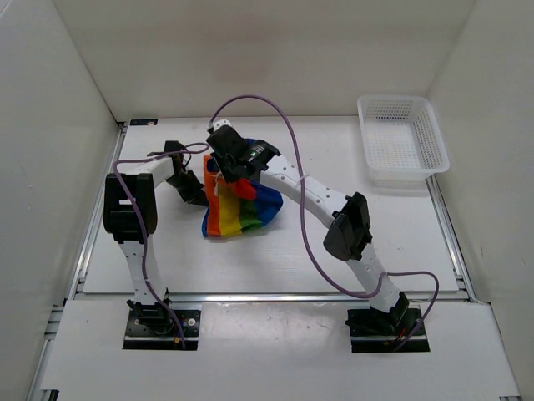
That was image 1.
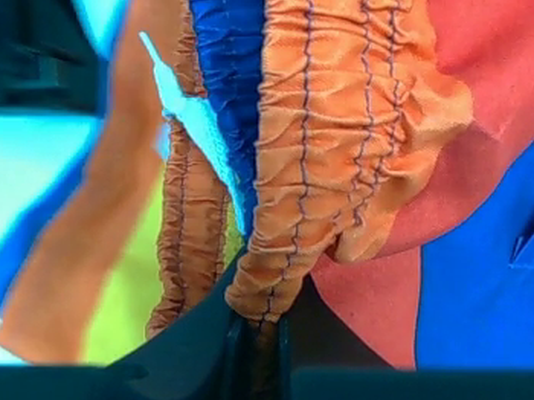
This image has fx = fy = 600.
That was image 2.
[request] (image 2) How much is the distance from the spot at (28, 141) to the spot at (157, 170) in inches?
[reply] About 2.9 in
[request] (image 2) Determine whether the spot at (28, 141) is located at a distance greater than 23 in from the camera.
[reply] No
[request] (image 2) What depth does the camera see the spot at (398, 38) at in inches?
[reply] About 3.9 in
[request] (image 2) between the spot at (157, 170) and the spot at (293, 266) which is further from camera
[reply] The spot at (157, 170)
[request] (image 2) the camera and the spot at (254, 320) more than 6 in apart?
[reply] No
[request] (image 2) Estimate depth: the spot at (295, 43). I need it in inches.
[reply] About 3.6 in
